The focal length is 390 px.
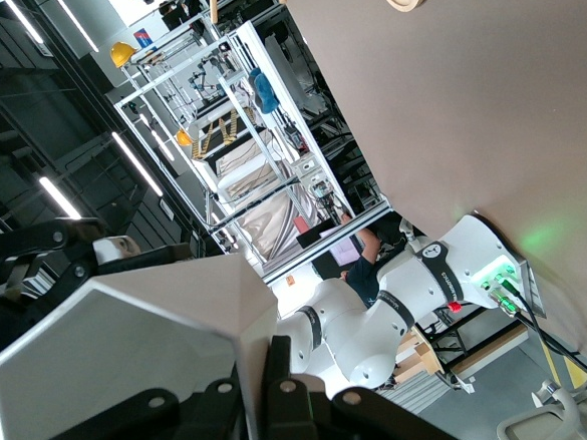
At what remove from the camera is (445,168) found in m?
0.835

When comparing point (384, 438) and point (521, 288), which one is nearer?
point (384, 438)

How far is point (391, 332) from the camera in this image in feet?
2.628

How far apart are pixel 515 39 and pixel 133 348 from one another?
19.69 inches

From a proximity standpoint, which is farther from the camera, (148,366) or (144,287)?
(148,366)

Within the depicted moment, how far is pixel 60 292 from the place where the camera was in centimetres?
23.8

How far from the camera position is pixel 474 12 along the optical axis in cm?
47.7

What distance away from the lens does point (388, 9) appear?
664 millimetres

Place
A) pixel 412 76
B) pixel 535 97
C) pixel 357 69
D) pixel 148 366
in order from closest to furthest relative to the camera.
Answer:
pixel 148 366
pixel 535 97
pixel 412 76
pixel 357 69

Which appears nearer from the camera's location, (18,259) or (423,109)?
(18,259)

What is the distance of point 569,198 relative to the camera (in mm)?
513

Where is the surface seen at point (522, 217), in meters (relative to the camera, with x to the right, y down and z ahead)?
(0.387, -0.003, 0.653)

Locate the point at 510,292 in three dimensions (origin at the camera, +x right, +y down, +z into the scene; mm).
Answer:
(445, 148, 796)

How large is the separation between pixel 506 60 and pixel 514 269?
454 mm

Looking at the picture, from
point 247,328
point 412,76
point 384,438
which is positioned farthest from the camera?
point 412,76

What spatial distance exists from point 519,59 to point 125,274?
19.55 inches

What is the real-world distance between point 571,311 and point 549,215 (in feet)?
0.734

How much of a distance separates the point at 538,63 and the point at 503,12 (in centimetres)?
7.0

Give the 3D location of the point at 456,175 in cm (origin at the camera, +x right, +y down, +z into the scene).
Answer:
(33.8, -9.2, 80.5)

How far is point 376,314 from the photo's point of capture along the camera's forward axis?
81.8 centimetres

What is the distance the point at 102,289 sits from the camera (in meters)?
0.132

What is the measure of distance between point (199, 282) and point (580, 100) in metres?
0.452

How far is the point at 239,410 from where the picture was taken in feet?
0.357
